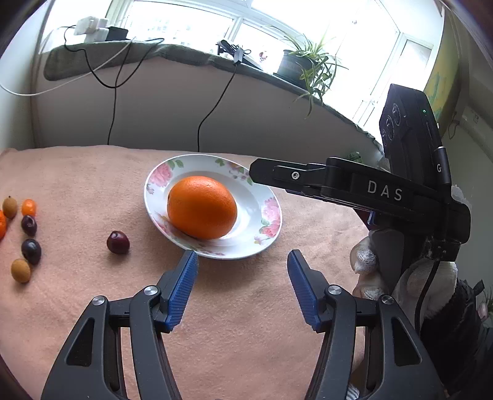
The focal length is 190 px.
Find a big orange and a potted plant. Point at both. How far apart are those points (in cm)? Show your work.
Big orange: at (201, 204), depth: about 17.5 cm
Potted plant: at (308, 58), depth: about 38.4 cm
Offset in the image plane: about 45.9 cm
Depth offset = 38.4 - 17.5 = 20.9 cm
Distance = sqrt(offset in the image plane^2 + depth offset^2) = sqrt(45.9^2 + 20.9^2) = 50.4 cm
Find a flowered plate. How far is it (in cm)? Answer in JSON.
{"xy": [257, 225], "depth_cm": 24.4}
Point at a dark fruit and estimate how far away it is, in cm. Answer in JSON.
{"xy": [119, 243], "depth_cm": 15.4}
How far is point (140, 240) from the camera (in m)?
0.183
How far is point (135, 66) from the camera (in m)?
0.277
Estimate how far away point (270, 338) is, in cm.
15.0
